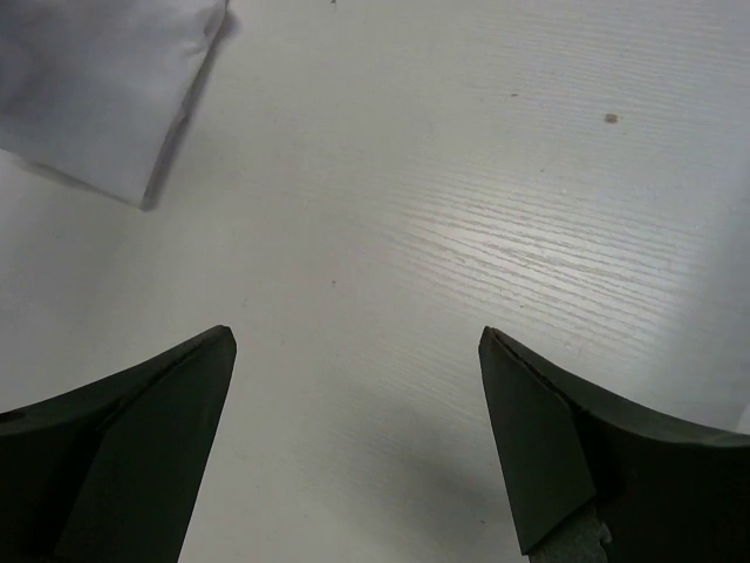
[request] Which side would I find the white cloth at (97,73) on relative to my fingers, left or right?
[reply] Left.
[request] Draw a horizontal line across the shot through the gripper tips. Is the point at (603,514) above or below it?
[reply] Below.
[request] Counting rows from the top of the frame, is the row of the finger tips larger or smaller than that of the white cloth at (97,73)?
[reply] Larger.
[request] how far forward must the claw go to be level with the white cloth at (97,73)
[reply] 26.6 centimetres.
